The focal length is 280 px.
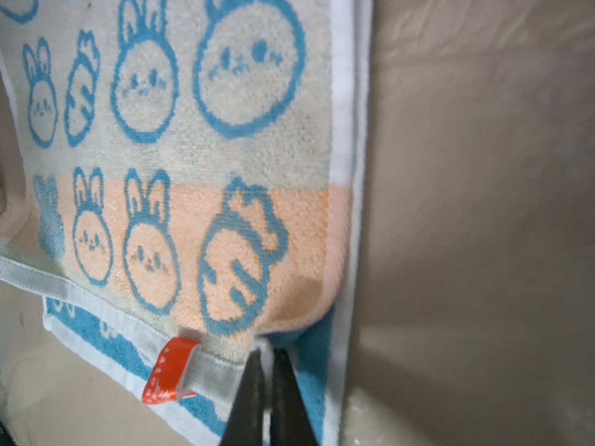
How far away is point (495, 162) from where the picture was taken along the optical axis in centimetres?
7.5

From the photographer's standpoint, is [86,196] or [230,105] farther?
[86,196]

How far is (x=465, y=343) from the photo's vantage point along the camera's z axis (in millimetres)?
84

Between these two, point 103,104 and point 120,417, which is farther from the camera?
point 120,417

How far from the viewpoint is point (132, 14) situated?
111mm

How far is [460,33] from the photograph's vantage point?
73 millimetres

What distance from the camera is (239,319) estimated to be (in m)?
0.113

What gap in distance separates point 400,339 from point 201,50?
0.116 m

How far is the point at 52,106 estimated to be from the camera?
0.513ft

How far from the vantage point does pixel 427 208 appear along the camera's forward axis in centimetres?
8.2

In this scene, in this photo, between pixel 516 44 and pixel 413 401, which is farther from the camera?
pixel 413 401

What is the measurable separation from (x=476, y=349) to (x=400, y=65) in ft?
0.248

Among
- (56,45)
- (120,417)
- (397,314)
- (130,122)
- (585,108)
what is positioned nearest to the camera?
(585,108)

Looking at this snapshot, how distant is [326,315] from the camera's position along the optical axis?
9.9cm

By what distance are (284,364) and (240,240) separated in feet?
0.140

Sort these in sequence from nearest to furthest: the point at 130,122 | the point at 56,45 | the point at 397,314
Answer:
1. the point at 397,314
2. the point at 130,122
3. the point at 56,45

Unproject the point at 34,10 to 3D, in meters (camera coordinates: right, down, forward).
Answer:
(-0.159, -0.121, 0.146)

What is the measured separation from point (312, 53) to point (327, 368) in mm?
98

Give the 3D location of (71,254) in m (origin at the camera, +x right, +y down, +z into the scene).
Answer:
(-0.152, 0.020, 0.171)

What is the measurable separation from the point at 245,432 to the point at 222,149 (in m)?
0.081

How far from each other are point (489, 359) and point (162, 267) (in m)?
0.125

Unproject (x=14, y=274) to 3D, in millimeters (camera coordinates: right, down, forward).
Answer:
(-208, 36, 183)

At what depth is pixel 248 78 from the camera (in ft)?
0.298
